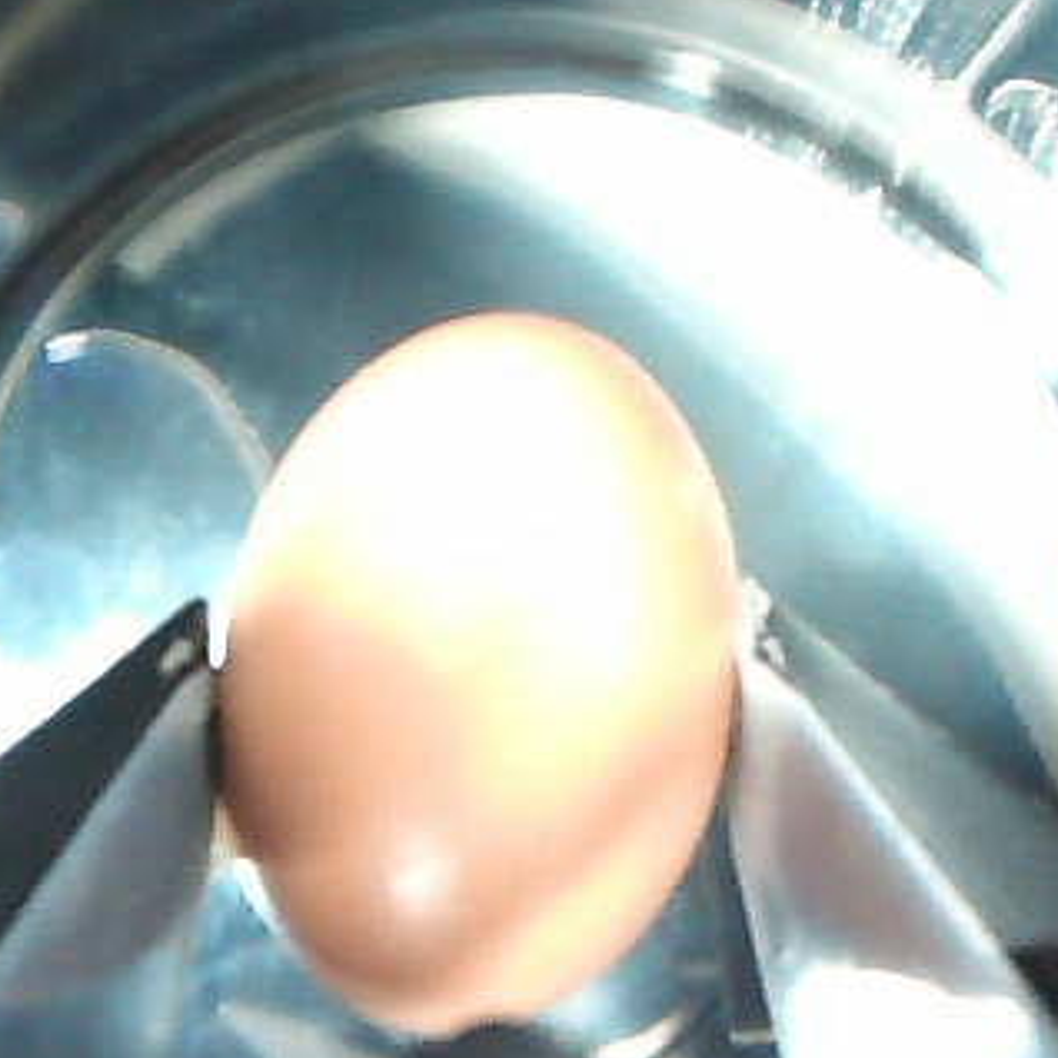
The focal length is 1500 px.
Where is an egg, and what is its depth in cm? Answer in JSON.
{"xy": [484, 667], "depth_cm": 11.1}
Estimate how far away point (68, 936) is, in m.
0.090
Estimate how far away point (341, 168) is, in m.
0.194
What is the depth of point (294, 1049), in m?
0.167
